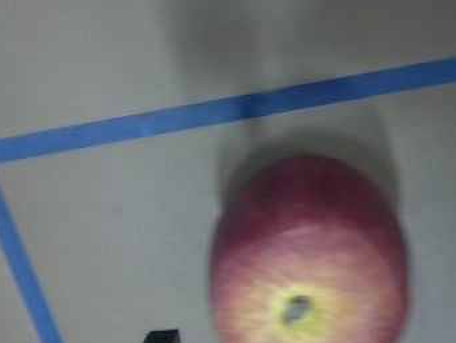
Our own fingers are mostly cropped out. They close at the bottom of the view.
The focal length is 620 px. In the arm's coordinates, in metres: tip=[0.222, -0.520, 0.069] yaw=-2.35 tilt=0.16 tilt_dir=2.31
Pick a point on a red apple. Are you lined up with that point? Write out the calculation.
Red apple: at (310, 295)
Where the gripper would land: (358, 262)
Gap right in the picture ≈ -0.016 m
Gap up in the picture ≈ -0.010 m
Picture right, in the arm's axes = (cos(yaw), sin(yaw)) = (cos(-2.35), sin(-2.35)) = (-0.703, -0.711)
Picture up, in the arm's axes = (-sin(yaw), cos(yaw)) = (0.711, -0.703)
Move = gap right × picture right + gap up × picture up = -0.016 × (-0.703, -0.711) + (-0.010) × (0.711, -0.703) = (0.004, 0.018) m
Target = tip + move = (0.222, -0.520) + (0.004, 0.018) = (0.226, -0.502) m
Length of the move = √(0.004² + 0.018²) = 0.018 m
Lined up (within 0.02 m)? 0.018 < 0.02, so yes
